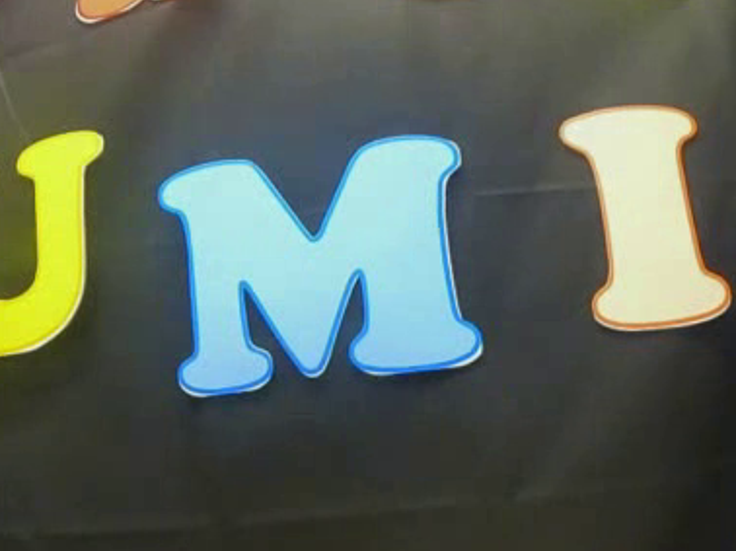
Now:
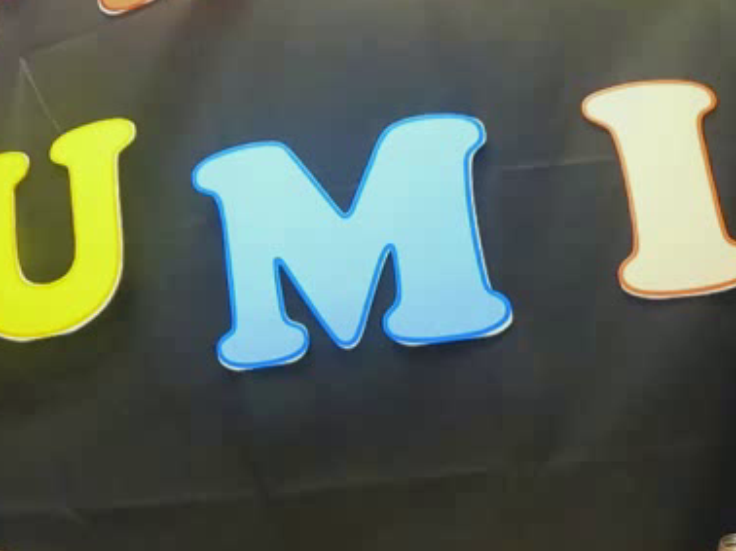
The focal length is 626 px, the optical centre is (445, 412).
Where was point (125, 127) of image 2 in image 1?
[93, 140]
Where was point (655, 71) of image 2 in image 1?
[636, 96]
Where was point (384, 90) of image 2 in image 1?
[358, 109]
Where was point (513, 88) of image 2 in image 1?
[490, 111]
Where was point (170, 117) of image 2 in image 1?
[140, 131]
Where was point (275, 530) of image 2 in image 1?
out of view
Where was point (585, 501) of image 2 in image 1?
[552, 534]
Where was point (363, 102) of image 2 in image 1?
[336, 121]
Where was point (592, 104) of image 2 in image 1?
[571, 129]
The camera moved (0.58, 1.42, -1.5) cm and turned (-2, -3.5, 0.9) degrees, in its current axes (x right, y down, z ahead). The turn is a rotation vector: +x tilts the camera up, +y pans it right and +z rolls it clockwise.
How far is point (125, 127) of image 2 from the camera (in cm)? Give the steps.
Same point in image 1: (93, 140)
Lens distortion: too large to triangulate
Estimated depth ≈ 66.0 cm
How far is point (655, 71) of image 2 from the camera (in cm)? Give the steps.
Same point in image 1: (636, 96)
Lens distortion: too large to triangulate
Estimated depth ≈ 66.5 cm
